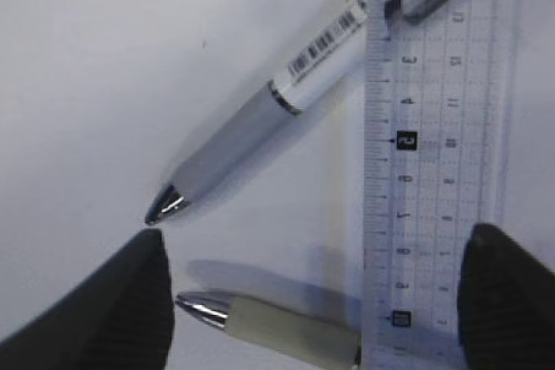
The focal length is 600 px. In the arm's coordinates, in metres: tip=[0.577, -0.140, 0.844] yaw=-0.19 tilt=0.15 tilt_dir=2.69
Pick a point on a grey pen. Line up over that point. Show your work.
Grey pen: pixel (266, 112)
Going straight down, the gripper lands at: (332, 147)
Offset right in the image ≈ -0.017 m
Offset up in the image ≈ 0.012 m
Image right, in the arm's axes = (cos(yaw), sin(yaw)) = (cos(-0.19), sin(-0.19)) = (0.982, -0.189)
Image up, in the arm's axes = (-sin(yaw), cos(yaw)) = (0.189, 0.982)
Move = offset right * image right + offset up * image up = -0.017 * (0.982, -0.189) + 0.012 * (0.189, 0.982) = (-0.014, 0.015) m
New position = tip + move = (0.577, -0.140) + (-0.014, 0.015) = (0.563, -0.125) m
Distance to move = sqrt((-0.014)^2 + 0.015^2) = 0.021 m
Already lined up (within 0.02 m)? 0.021 >= 0.02, so no
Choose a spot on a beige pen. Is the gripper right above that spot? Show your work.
Beige pen: pixel (290, 330)
Going straight down, the gripper lands at: (332, 147)
Offset right in the image ≈ -0.010 m
Offset up in the image ≈ -0.053 m
Image right, in the arm's axes = (cos(yaw), sin(yaw)) = (cos(-0.19), sin(-0.19)) = (0.982, -0.189)
Image up, in the arm's axes = (-sin(yaw), cos(yaw)) = (0.189, 0.982)
Move = offset right * image right + offset up * image up = -0.010 * (0.982, -0.189) + (-0.053) * (0.189, 0.982) = (-0.020, -0.050) m
New position = tip + move = (0.577, -0.140) + (-0.020, -0.050) = (0.557, -0.190) m
Distance to move = sqrt((-0.020)^2 + (-0.050)^2) = 0.054 m
Lined up (within 0.02 m)? 0.054 >= 0.02, so no
